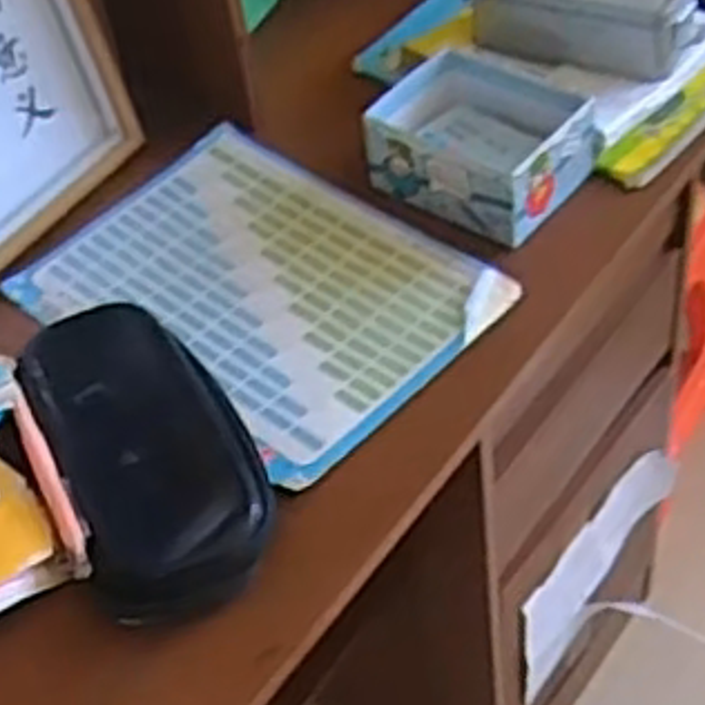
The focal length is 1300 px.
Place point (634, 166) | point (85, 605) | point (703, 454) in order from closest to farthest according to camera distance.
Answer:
point (85, 605) → point (634, 166) → point (703, 454)

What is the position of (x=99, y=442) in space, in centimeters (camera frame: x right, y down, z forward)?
(-14.3, 5.2, 74.5)

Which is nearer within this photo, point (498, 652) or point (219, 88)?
point (219, 88)

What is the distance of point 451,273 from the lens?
84.1 centimetres

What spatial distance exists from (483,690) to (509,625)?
83mm

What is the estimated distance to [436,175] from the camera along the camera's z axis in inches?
33.90

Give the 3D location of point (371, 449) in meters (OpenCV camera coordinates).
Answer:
(0.011, 0.057, 0.762)

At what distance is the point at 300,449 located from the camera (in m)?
0.76

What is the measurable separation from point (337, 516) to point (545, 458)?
0.33 metres

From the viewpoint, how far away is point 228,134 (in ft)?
3.16

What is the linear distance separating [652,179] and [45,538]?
0.47 m

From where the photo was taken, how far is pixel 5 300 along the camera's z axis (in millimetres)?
881

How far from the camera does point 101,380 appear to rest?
2.538ft

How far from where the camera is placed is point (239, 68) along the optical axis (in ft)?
3.06

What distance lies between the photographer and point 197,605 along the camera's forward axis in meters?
0.68

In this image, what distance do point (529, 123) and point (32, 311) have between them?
1.164ft

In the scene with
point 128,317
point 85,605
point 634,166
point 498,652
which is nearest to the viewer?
point 85,605

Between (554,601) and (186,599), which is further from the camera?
(554,601)

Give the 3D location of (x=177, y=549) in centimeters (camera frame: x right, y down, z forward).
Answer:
(-9.3, 10.6, 69.5)

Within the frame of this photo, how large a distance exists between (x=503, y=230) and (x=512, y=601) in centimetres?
35.9

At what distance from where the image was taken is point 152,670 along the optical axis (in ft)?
2.17

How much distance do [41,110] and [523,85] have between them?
1.079 ft

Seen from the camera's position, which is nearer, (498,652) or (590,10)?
(590,10)
